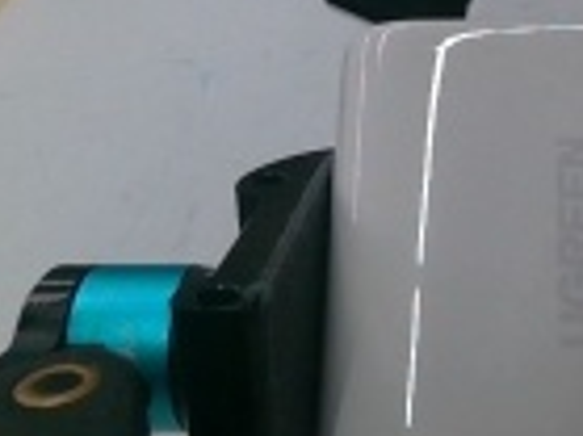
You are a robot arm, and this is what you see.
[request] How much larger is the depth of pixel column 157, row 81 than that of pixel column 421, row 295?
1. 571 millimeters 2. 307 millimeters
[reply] 2. 307 millimeters
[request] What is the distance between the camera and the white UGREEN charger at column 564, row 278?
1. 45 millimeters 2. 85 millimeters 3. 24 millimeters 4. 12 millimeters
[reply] 2. 85 millimeters
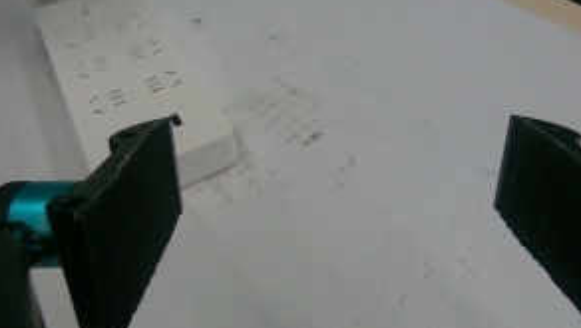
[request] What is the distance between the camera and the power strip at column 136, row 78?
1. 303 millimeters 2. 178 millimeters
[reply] 1. 303 millimeters
